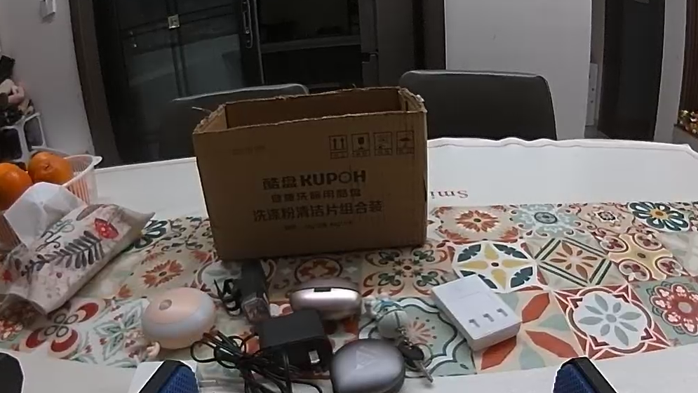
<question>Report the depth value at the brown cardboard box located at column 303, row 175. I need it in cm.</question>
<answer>The brown cardboard box located at column 303, row 175 has a depth from the camera of 41.5 cm.</answer>
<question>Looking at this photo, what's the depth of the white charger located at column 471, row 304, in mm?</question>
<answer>The z-distance from the camera to the white charger located at column 471, row 304 is 356 mm.</answer>
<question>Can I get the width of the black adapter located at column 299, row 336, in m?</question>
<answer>Side to side, the width of the black adapter located at column 299, row 336 is about 0.047 m.</answer>
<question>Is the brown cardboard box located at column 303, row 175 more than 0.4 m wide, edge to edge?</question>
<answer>nope</answer>
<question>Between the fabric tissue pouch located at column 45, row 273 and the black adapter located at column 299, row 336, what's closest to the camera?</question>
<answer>Looking at the fabric tissue pouch located at column 45, row 273 and the black adapter located at column 299, row 336, the camera sits closer to the black adapter.</answer>
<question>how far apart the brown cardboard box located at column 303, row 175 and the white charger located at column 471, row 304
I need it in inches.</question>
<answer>Straight-line distance, the brown cardboard box located at column 303, row 175 to the white charger located at column 471, row 304: 7.9 in.</answer>
